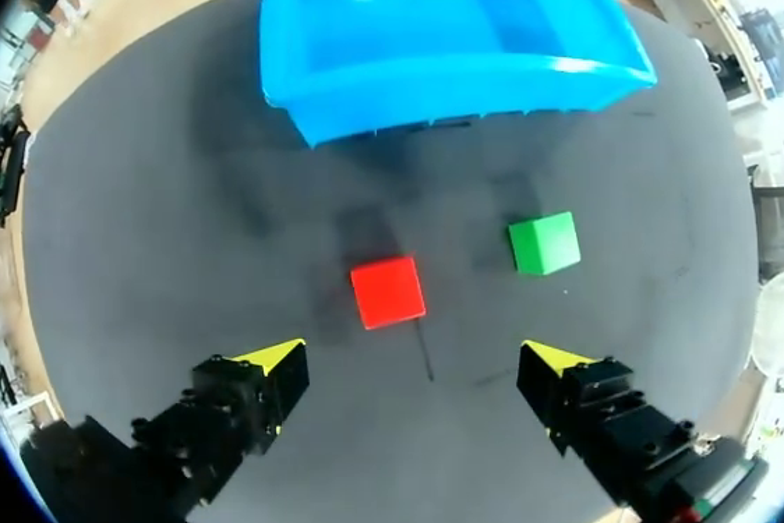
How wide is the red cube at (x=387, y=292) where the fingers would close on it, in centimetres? 3.0 centimetres
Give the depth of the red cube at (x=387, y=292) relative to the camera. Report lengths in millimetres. 133 millimetres
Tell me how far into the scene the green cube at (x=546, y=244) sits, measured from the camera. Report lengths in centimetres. 14.5 centimetres
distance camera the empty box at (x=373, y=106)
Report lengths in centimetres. 12.5 centimetres
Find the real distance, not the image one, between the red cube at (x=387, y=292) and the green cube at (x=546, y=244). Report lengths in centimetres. 8.6 centimetres
